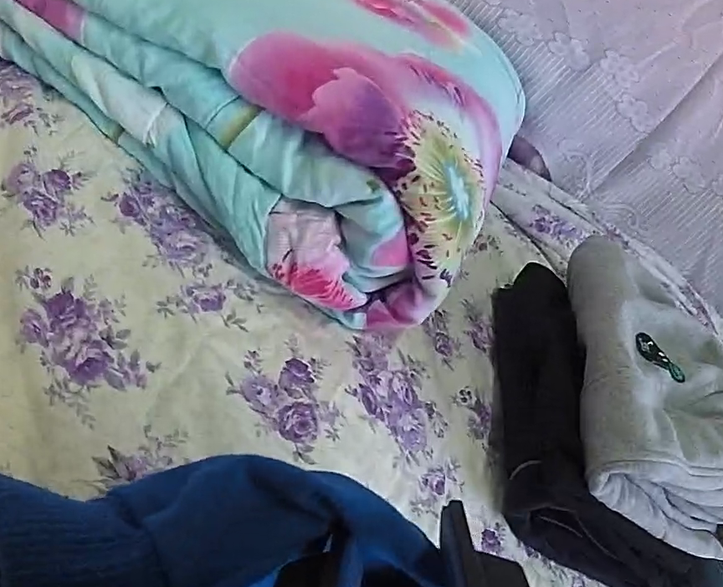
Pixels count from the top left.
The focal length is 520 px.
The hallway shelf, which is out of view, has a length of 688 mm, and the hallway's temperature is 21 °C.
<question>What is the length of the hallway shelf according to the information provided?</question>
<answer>The hallway shelf has a stated length of 688 mm.</answer>
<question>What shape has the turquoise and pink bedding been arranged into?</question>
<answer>The turquoise and pink bedding has been arranged into a thick, rounded roll.</answer>
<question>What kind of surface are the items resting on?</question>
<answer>The items are resting on a pale cream fabric surface printed with purple flowers.</answer>
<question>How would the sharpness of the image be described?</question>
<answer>The image is somewhat soft, with fine details appearing slightly smeared.</answer>
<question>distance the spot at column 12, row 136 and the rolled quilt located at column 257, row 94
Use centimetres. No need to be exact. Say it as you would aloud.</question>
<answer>thirteen centimetres</answer>
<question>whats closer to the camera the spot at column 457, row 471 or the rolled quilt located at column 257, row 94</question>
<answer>the rolled quilt located at column 257, row 94</answer>
